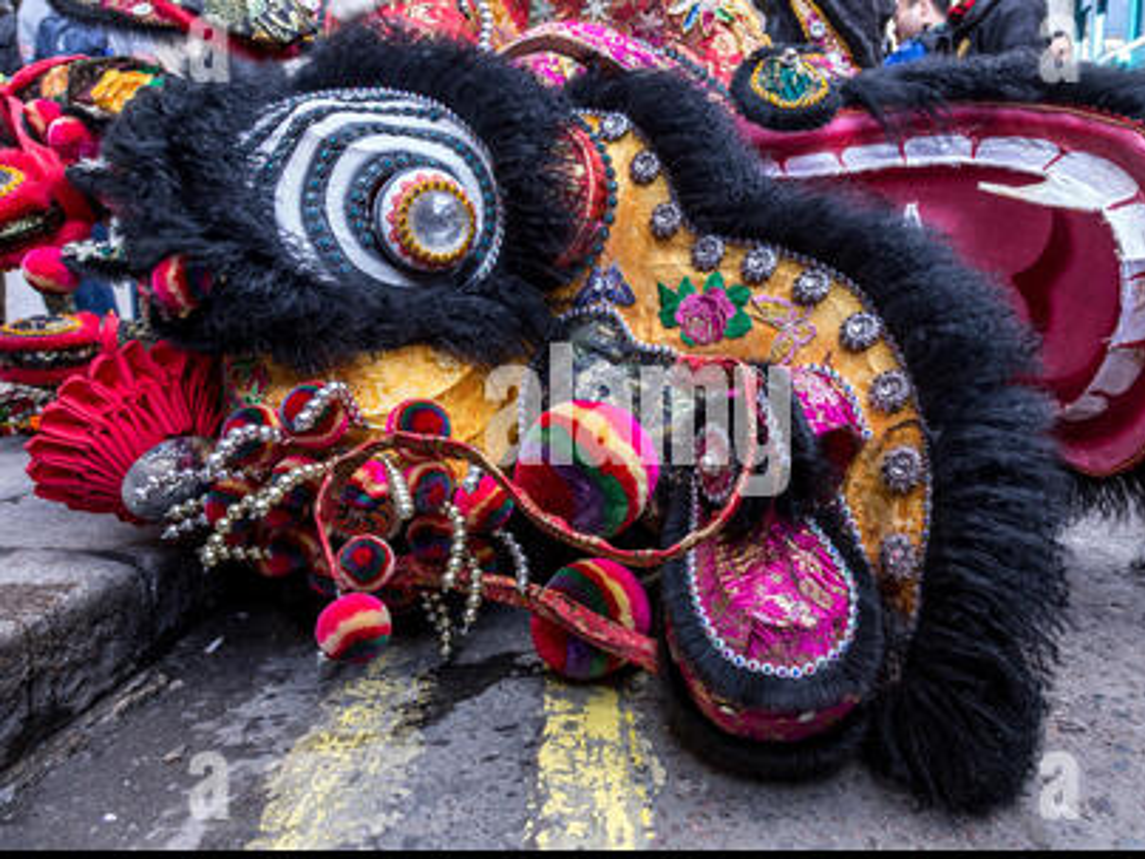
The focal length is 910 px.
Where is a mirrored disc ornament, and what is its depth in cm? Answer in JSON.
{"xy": [426, 219], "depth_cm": 51.1}
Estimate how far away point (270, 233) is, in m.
0.49
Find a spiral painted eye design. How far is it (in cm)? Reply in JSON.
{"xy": [378, 188], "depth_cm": 51.0}
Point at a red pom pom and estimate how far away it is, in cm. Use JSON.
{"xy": [599, 599], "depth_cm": 49.0}
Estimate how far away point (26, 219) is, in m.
0.61
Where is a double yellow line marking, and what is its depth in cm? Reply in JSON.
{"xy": [386, 747], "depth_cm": 46.9}
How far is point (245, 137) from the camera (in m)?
0.51
